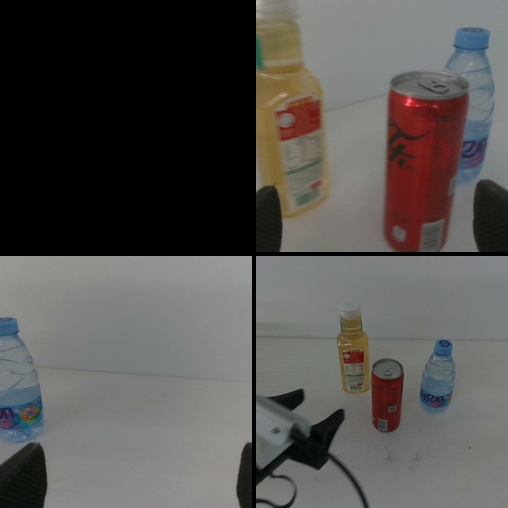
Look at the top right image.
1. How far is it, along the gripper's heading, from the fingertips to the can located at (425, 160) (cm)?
Approximately 9.1 cm
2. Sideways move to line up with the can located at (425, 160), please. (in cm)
3.6 cm right
